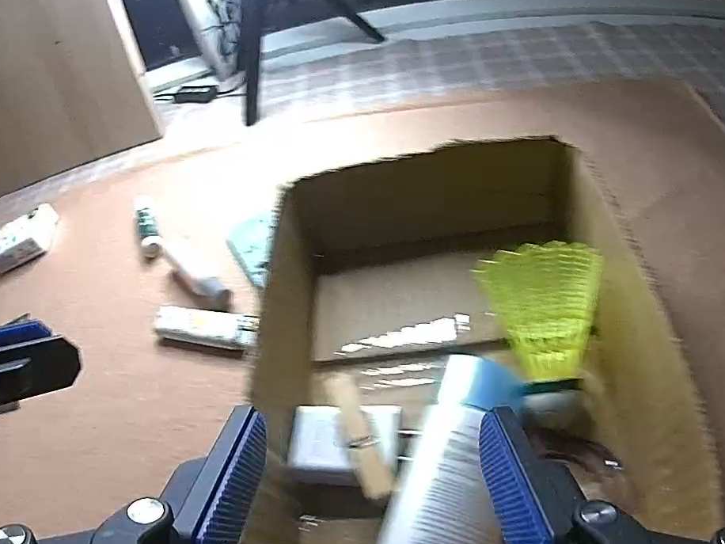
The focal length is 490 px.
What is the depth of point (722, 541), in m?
0.061
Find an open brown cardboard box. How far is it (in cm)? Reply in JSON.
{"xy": [643, 295], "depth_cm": 18.5}
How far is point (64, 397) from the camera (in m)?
0.291
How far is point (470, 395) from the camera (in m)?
0.201
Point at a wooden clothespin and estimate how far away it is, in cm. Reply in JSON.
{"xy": [358, 438], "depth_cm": 19.6}
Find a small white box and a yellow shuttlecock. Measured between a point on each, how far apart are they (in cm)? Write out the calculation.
Small white box: at (316, 441), depth ≈ 21.0 cm
Yellow shuttlecock: at (547, 313), depth ≈ 20.5 cm
Difference in the image plane ≈ 11.6 cm
Depth difference = 21.0 − 20.5 = 0.5 cm
Total distance = √(difference in the image plane² + depth difference²) = √(11.6² + 0.5²) = 11.6 cm
